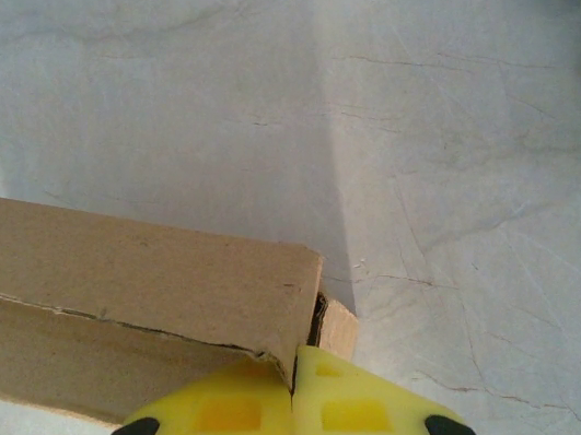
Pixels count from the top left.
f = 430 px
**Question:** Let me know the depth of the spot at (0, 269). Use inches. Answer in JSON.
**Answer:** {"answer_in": 4.3}

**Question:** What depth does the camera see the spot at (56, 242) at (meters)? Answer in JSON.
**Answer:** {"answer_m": 0.120}

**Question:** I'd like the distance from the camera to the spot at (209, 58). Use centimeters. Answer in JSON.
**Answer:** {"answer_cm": 25.5}

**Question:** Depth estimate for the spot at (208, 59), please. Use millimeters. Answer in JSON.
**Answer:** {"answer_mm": 255}

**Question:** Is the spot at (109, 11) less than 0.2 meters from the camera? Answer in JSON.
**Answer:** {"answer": false}

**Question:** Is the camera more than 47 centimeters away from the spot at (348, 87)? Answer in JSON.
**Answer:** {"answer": false}

